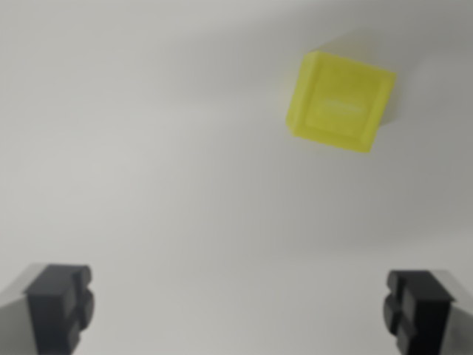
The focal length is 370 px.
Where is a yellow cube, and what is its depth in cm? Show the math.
Location: (341, 97)
Opposite edges: (328, 144), (351, 60)
Size in pixels = √((351 - 328)² + (144 - 60)²) = 87 px
Real size ≈ 5.5 cm
Distance from the camera = focal length · real size / size in pixels = 370 · 5.5 / 87 = 23.4 cm
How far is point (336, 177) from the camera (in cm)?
31.3
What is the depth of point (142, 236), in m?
0.327
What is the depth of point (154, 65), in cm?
28.9
